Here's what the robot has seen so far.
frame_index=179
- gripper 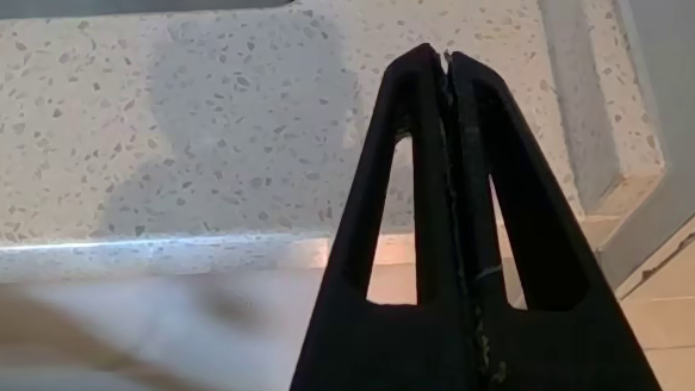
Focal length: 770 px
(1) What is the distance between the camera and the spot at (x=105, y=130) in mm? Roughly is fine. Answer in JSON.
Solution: {"answer_mm": 303}
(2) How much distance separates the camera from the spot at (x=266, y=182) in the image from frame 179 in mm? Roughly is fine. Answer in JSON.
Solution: {"answer_mm": 295}
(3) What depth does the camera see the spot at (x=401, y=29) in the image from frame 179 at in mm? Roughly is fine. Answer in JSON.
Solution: {"answer_mm": 317}
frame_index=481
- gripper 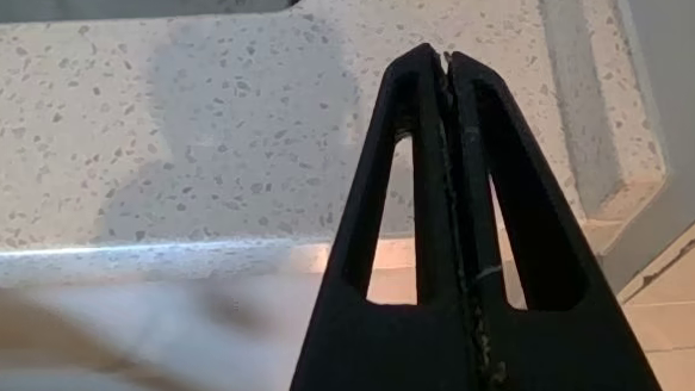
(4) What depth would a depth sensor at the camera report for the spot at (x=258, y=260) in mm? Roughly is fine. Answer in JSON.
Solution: {"answer_mm": 301}
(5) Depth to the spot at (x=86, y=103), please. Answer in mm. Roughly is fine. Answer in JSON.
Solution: {"answer_mm": 307}
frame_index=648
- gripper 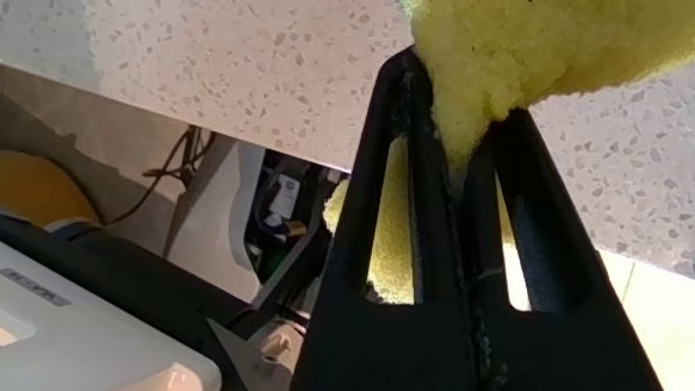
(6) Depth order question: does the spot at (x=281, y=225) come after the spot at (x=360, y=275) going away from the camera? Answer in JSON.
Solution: {"answer": true}
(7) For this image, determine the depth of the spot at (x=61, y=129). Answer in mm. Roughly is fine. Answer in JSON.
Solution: {"answer_mm": 1610}
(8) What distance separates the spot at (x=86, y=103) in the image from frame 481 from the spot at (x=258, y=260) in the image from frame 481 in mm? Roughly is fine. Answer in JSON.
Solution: {"answer_mm": 94}
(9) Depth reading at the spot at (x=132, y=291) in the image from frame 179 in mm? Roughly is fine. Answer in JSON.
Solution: {"answer_mm": 350}
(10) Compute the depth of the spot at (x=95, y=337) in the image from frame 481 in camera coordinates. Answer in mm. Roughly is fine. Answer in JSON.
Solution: {"answer_mm": 409}
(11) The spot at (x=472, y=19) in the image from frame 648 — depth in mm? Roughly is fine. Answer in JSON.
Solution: {"answer_mm": 107}
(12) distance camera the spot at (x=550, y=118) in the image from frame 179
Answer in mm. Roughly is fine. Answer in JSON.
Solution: {"answer_mm": 303}
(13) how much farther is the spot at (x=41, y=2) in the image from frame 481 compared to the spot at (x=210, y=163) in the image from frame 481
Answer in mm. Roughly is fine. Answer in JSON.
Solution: {"answer_mm": 286}
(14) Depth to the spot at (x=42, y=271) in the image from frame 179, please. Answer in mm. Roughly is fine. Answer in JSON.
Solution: {"answer_mm": 306}
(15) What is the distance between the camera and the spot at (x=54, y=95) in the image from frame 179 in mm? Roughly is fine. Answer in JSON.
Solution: {"answer_mm": 309}
